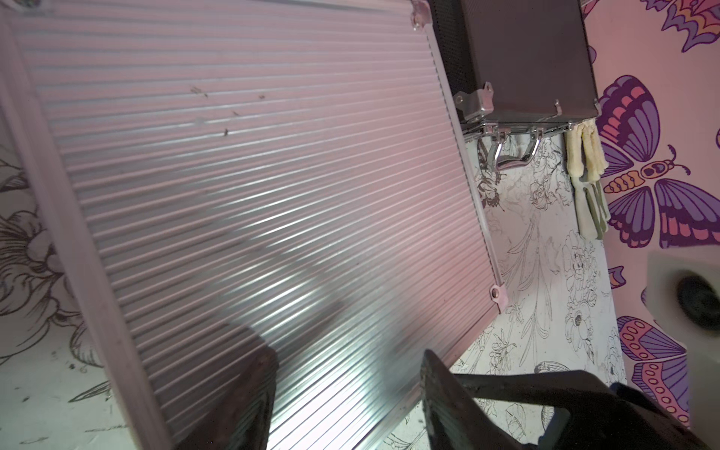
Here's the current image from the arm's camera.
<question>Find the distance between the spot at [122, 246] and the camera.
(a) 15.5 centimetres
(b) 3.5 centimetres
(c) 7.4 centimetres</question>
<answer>c</answer>
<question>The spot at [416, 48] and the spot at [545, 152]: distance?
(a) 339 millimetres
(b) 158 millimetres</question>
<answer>a</answer>
